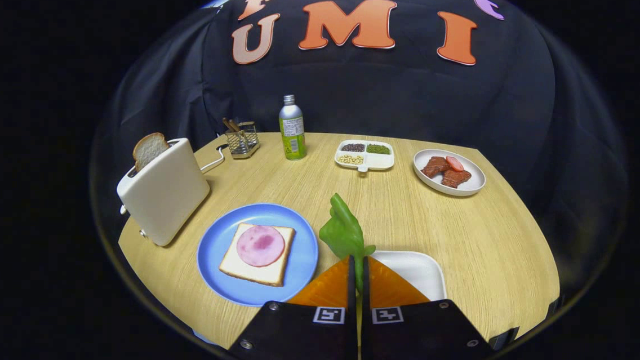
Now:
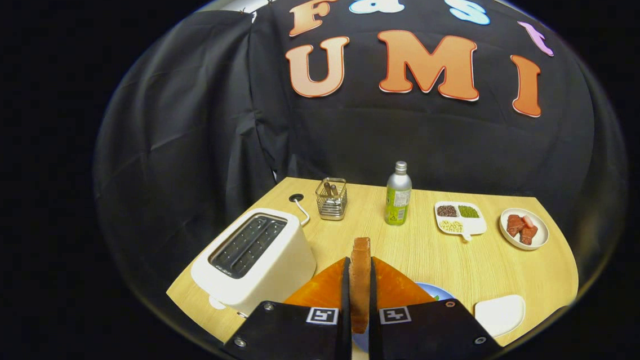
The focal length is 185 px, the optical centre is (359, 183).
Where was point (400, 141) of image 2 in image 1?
[319, 91]
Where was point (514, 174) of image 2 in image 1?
[447, 121]
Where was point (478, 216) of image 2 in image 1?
[388, 153]
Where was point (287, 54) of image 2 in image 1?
[233, 34]
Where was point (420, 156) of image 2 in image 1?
[338, 103]
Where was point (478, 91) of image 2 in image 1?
[394, 40]
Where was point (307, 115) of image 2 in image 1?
[244, 79]
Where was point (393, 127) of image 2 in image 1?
[311, 79]
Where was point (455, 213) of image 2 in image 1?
[361, 150]
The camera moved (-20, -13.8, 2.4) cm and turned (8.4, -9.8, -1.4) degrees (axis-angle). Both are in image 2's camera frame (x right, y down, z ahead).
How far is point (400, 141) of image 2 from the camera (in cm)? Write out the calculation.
Same point in image 1: (319, 91)
Lens distortion: too large to triangulate
Depth ≈ 69.2 cm
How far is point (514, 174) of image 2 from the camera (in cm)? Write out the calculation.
Same point in image 1: (447, 121)
Lens distortion: too large to triangulate
Depth ≈ 57.7 cm
